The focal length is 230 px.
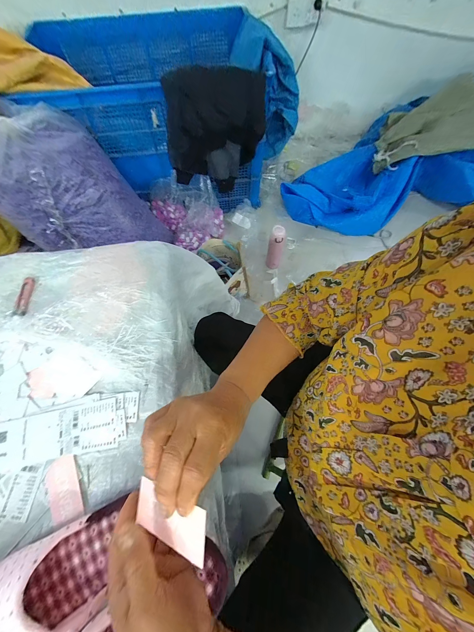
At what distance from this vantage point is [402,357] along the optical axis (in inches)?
7.85

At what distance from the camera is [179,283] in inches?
21.60

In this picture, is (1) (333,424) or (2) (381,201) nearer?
(1) (333,424)

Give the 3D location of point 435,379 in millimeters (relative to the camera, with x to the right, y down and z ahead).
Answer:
(148, 47, 175)

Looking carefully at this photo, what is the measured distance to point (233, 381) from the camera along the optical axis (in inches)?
11.88

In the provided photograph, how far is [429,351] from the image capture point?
0.603ft

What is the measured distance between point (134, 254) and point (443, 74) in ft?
6.09

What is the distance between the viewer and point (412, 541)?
0.18 m

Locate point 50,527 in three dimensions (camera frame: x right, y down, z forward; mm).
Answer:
(-253, 287, 318)

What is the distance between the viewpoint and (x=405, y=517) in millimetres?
184

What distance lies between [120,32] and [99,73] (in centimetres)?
19.6

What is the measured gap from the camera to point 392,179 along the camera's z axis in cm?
106.6

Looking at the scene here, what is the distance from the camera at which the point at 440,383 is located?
171 millimetres

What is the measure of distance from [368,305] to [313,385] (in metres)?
0.12

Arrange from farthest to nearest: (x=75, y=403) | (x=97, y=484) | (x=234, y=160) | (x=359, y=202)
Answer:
(x=359, y=202)
(x=234, y=160)
(x=75, y=403)
(x=97, y=484)

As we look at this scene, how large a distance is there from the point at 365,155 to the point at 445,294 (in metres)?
1.36

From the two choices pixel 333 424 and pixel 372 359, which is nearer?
pixel 372 359

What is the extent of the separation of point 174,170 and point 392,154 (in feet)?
3.33

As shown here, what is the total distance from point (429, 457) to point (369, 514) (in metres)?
0.10

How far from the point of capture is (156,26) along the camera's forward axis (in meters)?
0.92

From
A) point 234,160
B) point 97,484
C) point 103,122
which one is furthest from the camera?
point 234,160

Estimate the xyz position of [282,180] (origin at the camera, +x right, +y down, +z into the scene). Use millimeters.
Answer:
(245, -738, 1275)

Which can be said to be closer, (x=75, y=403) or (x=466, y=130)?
(x=75, y=403)
